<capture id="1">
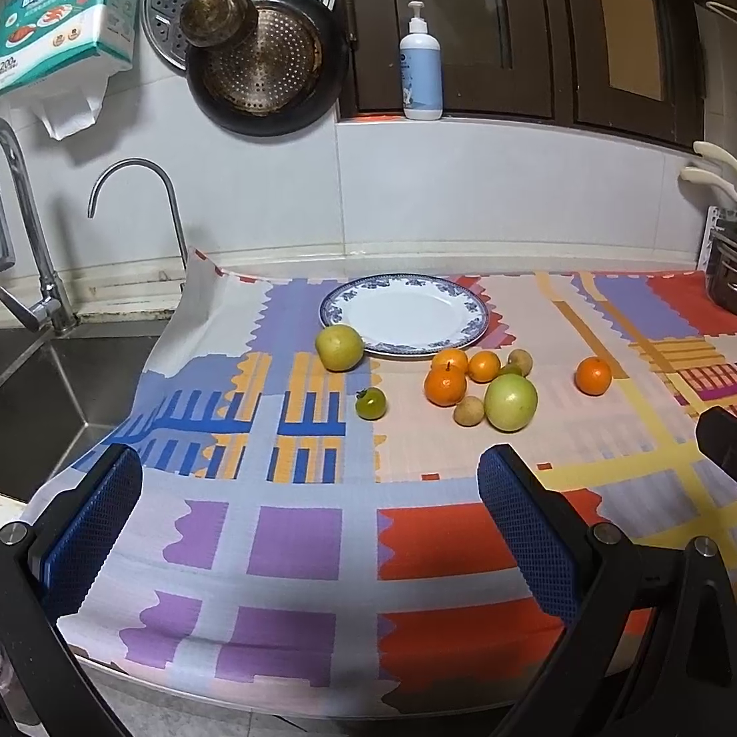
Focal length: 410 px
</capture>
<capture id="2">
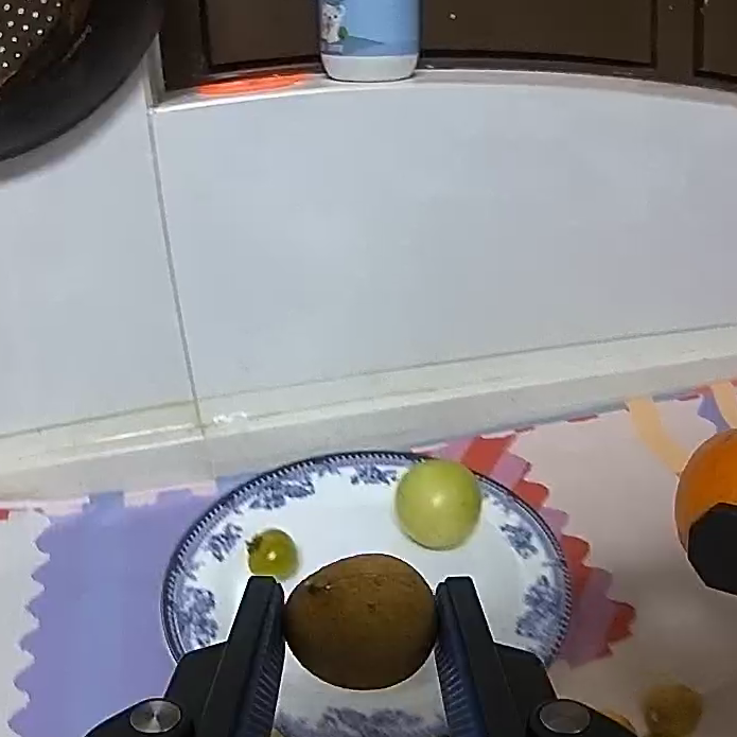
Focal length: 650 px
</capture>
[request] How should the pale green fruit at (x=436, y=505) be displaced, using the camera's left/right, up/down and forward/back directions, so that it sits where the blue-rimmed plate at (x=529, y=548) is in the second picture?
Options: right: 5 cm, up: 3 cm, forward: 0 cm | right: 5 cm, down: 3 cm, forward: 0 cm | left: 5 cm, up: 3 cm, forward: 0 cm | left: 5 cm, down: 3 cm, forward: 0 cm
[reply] right: 5 cm, down: 3 cm, forward: 0 cm
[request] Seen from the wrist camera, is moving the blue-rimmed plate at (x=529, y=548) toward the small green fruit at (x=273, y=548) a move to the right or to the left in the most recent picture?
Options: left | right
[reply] left
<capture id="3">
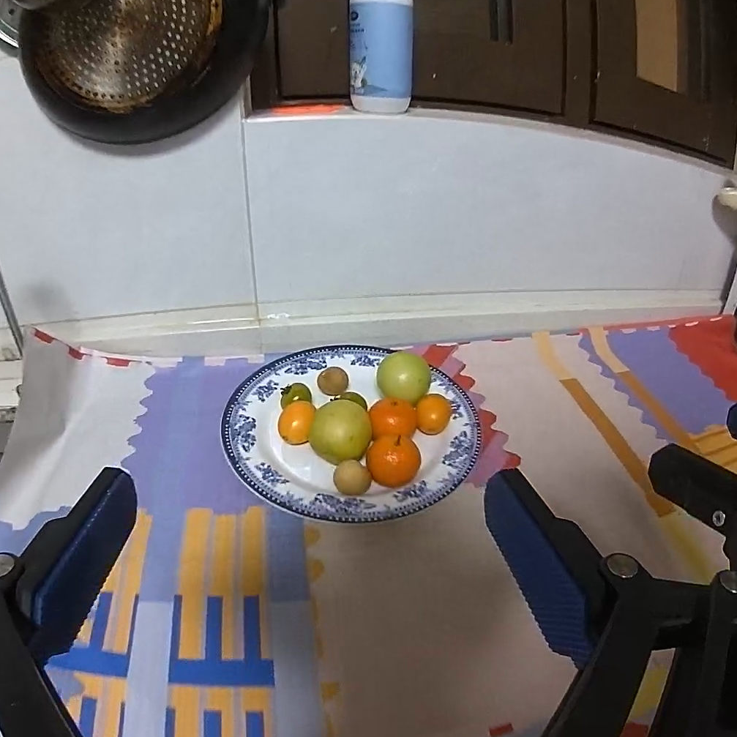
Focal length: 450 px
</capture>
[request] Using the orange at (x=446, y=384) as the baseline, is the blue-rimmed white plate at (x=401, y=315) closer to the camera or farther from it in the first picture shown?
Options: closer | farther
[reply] farther
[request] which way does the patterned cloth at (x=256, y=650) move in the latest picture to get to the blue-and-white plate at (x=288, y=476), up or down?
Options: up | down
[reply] up
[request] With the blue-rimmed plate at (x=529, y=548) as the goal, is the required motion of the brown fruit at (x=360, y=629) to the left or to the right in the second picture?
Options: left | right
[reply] right
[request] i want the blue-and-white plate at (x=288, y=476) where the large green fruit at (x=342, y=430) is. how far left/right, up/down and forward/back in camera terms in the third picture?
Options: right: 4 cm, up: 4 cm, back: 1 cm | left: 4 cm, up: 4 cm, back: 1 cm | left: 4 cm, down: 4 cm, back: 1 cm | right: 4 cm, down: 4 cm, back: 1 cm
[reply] right: 4 cm, up: 4 cm, back: 1 cm
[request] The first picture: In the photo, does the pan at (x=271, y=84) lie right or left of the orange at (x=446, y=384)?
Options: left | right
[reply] left
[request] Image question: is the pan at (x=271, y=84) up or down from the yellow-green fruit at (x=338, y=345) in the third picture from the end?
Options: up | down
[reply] up
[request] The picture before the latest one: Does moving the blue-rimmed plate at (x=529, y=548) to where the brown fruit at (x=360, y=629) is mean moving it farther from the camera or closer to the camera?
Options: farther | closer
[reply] closer
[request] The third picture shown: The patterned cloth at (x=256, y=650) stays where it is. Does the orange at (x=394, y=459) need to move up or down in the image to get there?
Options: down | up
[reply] down
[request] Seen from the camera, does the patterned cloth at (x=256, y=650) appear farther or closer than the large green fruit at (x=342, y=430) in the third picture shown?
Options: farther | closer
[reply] closer
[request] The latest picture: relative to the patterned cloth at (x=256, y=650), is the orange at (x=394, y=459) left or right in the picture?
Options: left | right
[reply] right
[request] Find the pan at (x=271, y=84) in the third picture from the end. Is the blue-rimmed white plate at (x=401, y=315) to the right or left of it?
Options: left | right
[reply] right
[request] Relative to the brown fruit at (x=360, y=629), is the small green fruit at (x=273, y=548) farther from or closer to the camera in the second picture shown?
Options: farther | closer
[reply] farther
